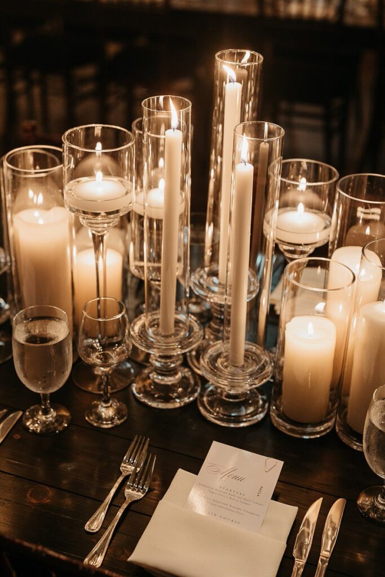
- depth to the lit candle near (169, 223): 1.36 metres.
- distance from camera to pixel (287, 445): 1.37 metres.
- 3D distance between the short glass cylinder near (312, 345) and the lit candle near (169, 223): 0.23 metres.
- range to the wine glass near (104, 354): 1.35 metres.
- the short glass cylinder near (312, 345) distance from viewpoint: 1.35 metres.
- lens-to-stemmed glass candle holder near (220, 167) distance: 1.48 metres.
